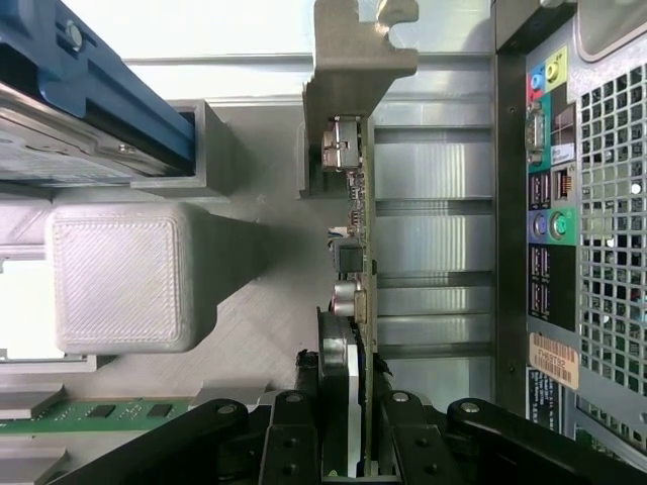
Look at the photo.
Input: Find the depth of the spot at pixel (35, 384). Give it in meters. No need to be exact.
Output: Approx. 0.21 m
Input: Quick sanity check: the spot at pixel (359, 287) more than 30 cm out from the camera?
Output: No
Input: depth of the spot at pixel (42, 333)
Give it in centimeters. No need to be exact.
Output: Approx. 20 cm
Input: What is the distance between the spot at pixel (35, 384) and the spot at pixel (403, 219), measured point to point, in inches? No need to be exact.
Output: Approx. 8 in
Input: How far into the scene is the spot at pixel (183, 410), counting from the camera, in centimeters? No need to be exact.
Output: Approx. 20 cm
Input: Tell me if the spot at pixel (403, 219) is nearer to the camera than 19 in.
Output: Yes
